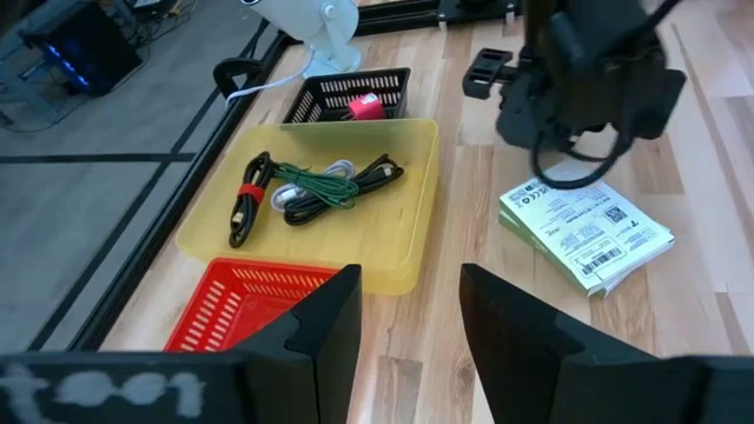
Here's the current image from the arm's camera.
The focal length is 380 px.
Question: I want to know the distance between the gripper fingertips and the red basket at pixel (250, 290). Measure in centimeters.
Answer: 33.0cm

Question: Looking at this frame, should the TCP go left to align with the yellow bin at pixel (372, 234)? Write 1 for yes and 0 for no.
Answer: 1

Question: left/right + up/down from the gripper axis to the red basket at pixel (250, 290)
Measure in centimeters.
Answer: 14.7cm to the left and 15.5cm down

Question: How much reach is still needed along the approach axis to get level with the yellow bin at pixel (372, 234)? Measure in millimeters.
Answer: 288mm

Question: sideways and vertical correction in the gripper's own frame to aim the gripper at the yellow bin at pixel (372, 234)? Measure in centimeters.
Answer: 1.9cm to the left and 10.7cm down

